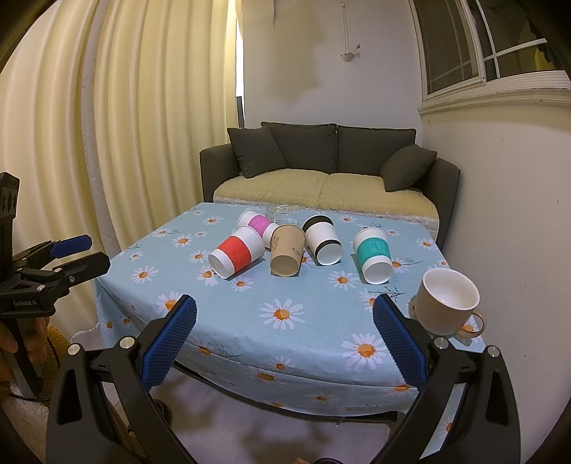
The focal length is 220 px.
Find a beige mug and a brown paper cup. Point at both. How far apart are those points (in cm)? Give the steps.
Beige mug: pixel (446, 297), depth ≈ 25.0 cm
Brown paper cup: pixel (288, 239), depth ≈ 40.1 cm
Offset across the image ≈ 24.9 cm
Depth offset = 40.1 - 25.0 = 15.1 cm
Straight-line distance = sqrt(offset across the image^2 + depth offset^2) = sqrt(24.9^2 + 15.1^2) = 29.1 cm
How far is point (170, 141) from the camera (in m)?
1.055
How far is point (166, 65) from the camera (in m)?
0.803
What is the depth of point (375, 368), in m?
0.220
